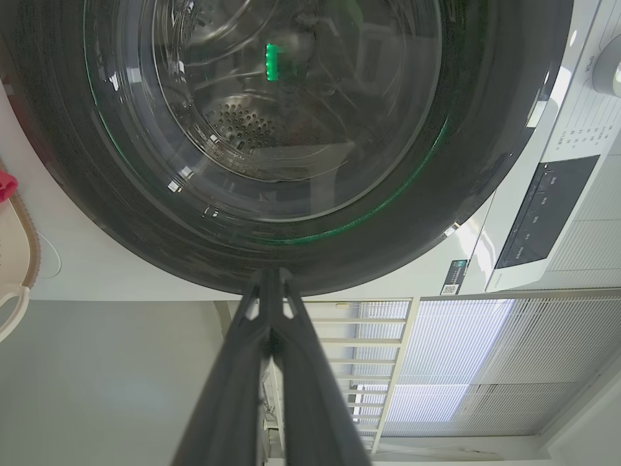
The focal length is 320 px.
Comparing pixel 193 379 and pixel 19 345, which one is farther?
pixel 193 379

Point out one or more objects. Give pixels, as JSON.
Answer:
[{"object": "control panel", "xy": [548, 206]}, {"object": "door", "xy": [270, 246]}]

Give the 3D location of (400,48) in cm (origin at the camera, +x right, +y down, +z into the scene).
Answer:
(8.8, -18.2, 32.7)

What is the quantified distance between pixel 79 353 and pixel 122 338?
0.603 feet

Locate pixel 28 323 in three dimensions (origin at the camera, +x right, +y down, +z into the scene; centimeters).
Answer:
(-50.2, 16.2, 48.8)

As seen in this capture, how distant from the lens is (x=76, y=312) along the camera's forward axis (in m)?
0.614

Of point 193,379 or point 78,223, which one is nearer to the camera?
point 78,223

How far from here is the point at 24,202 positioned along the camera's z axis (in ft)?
1.172

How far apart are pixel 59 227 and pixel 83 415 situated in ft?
1.723

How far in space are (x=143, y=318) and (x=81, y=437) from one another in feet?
1.183

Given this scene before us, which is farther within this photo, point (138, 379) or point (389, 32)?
point (138, 379)

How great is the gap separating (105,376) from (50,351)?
22.8cm

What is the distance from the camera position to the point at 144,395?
0.931 metres

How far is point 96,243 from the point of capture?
15.84 inches

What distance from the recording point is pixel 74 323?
61.2 centimetres

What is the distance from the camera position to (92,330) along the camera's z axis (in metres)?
0.675

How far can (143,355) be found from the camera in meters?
0.929

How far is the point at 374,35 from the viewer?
1.071 feet
